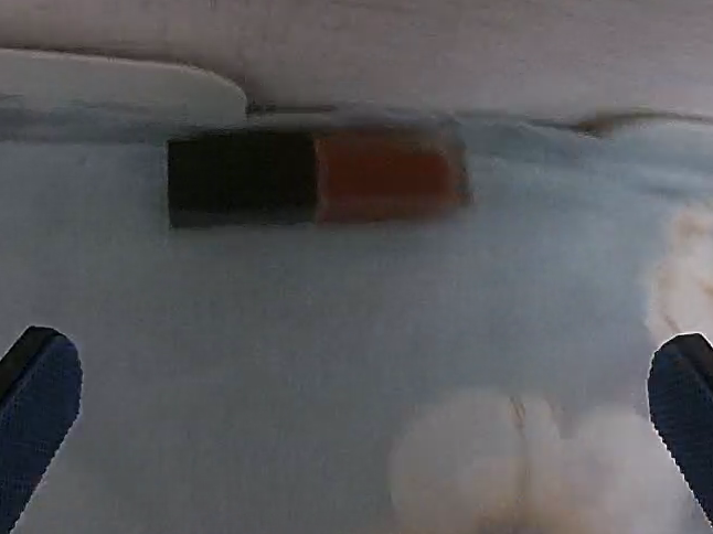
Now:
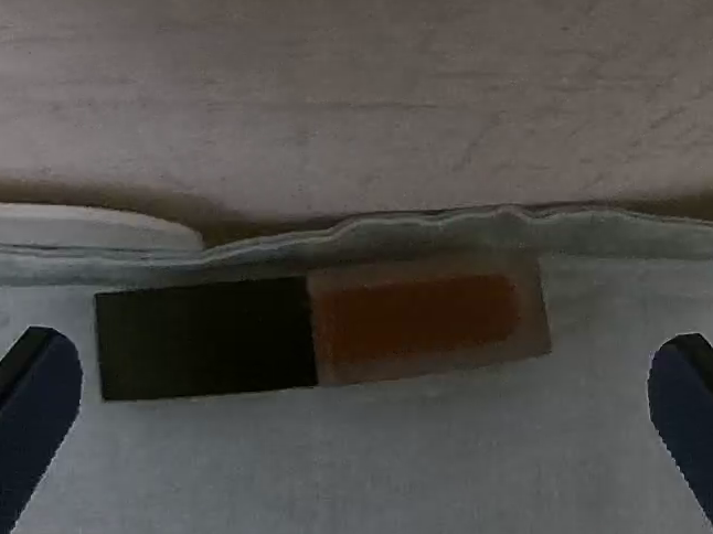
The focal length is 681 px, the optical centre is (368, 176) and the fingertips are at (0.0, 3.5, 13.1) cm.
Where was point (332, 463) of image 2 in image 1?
[317, 283]
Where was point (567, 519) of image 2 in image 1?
[482, 348]
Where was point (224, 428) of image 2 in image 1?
[241, 247]
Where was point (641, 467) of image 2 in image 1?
[537, 314]
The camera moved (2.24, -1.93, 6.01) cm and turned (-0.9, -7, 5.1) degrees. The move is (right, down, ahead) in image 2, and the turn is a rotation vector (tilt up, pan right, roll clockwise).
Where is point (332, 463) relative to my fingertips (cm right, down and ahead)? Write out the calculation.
In image 1: (317, 283)
Lens distortion: too large to triangulate
Depth by eye ≈ 11.1 cm
Right of the camera ≈ -0.6 cm
Down from the camera ≈ 5.0 cm
From the fingertips = (right, down, depth) - fingertips = (-0.6, 5.0, 11.1) - (0.0, 3.5, 13.1) = (-0.6, 1.5, -2.0) cm
Would closing now pinch that exact spot? yes
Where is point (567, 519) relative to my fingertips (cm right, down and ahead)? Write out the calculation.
In image 1: (482, 348)
Lens distortion: too large to triangulate
Depth by eye ≈ 11.2 cm
Right of the camera ≈ 3.7 cm
Down from the camera ≈ 6.4 cm
From the fingertips = (right, down, depth) - fingertips = (3.7, 6.4, 11.2) - (0.0, 3.5, 13.1) = (3.7, 2.9, -1.9) cm
Would closing now pinch that exact spot? no
